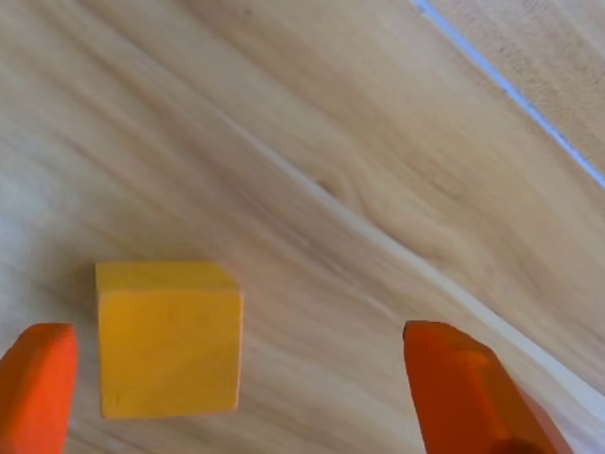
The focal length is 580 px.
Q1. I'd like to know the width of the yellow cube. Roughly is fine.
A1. 0.04 m

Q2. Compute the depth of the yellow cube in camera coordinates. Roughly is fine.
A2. 0.16 m

